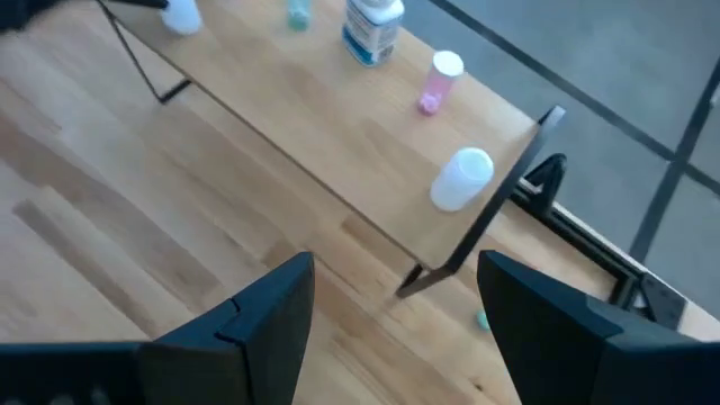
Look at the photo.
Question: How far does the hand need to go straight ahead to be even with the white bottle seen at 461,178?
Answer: 6.3 inches

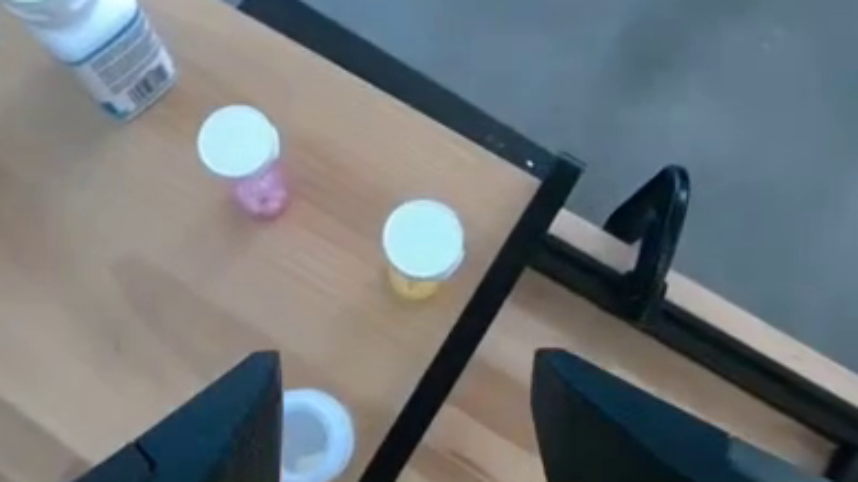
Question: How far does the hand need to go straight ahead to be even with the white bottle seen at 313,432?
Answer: 3.7 inches

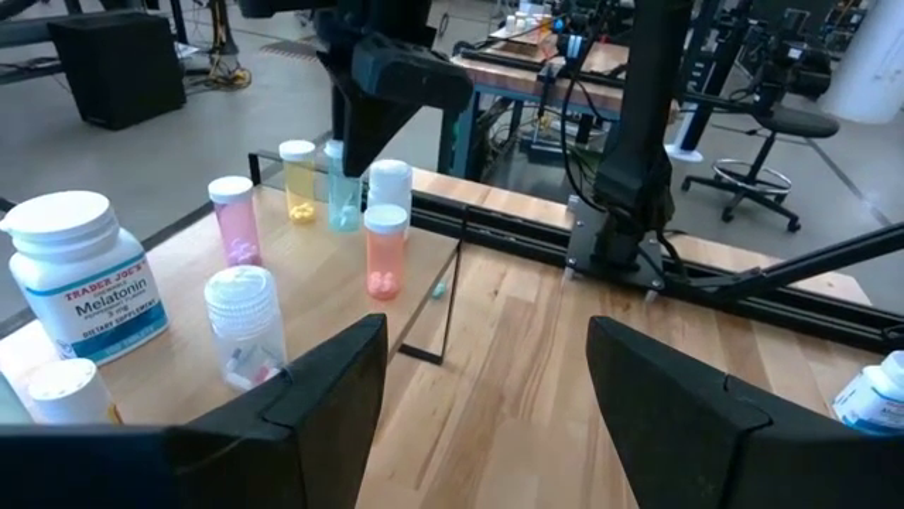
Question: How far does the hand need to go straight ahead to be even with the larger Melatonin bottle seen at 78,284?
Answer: 4.0 inches

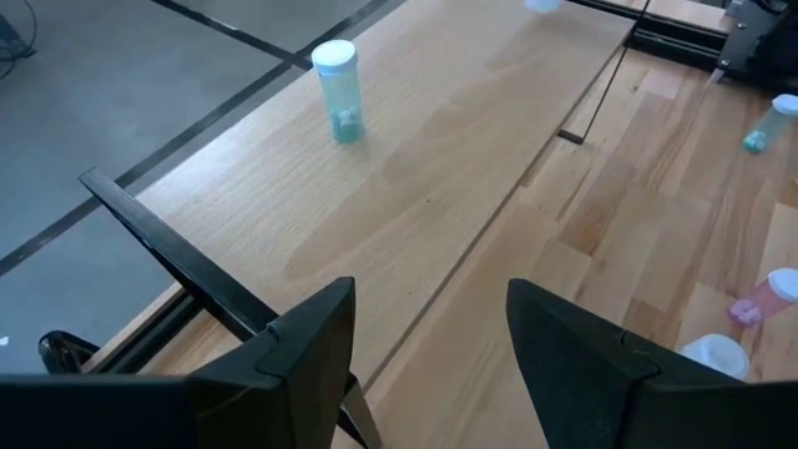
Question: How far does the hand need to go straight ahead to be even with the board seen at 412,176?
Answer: 6.4 inches

